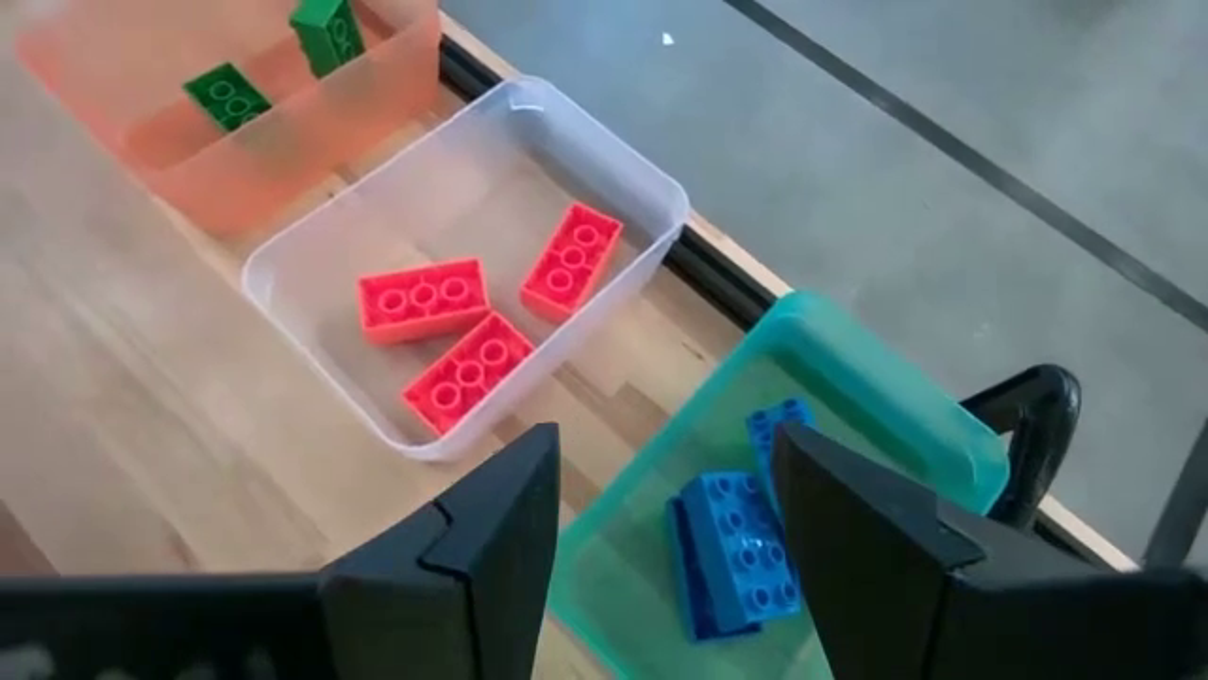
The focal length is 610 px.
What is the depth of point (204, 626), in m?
0.035
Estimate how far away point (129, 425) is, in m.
0.299
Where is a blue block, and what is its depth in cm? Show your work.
Position in the image: (752, 586)
Edges: (719, 472), (761, 621)
Size in the image = sqrt((761 - 719)^2 + (621 - 472)^2) = 155 px
Actual size ≈ 6.3 cm
Depth = focal length * actual size / size in the image = 610 * 6.3 / 155 = 24.8 cm
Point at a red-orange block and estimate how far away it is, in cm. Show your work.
Position in the image: (487, 352)
Edges: (419, 416), (515, 327)
Size in the image = sqrt((515 - 419)^2 + (416 - 327)^2) = 131 px
Actual size ≈ 6.5 cm
Depth = focal length * actual size / size in the image = 610 * 6.5 / 131 = 30.3 cm
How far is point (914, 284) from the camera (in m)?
1.434
